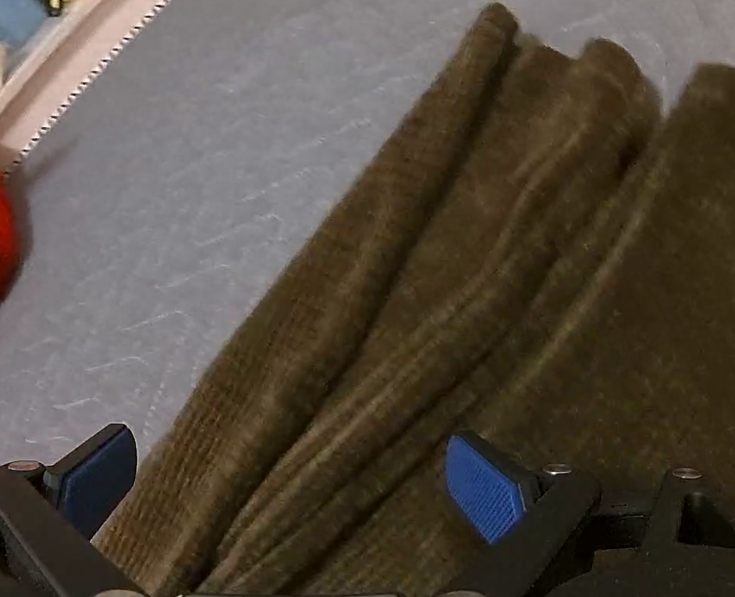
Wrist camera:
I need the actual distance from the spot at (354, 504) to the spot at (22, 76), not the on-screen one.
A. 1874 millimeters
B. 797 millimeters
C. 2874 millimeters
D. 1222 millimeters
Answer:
D
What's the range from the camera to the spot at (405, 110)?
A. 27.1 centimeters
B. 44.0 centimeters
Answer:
B
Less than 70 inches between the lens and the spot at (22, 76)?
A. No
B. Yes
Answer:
B
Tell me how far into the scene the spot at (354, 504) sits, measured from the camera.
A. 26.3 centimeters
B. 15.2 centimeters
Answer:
A
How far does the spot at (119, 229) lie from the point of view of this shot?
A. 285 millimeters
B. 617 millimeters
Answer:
B
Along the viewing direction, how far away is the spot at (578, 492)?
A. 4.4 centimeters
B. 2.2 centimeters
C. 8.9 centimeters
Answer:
C
